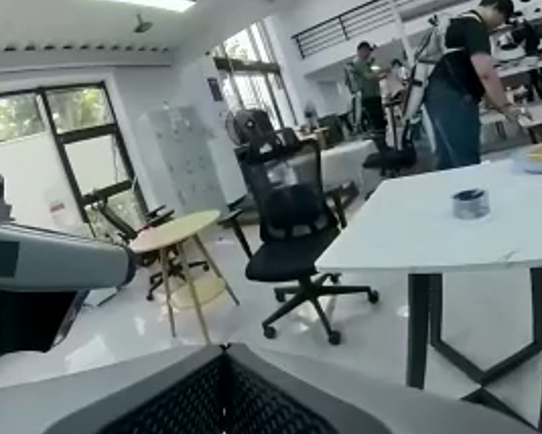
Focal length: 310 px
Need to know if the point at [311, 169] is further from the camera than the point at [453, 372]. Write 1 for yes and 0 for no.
1
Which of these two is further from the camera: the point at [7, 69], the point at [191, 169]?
point at [191, 169]
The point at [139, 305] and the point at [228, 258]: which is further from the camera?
point at [228, 258]
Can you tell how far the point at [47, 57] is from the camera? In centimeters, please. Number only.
264
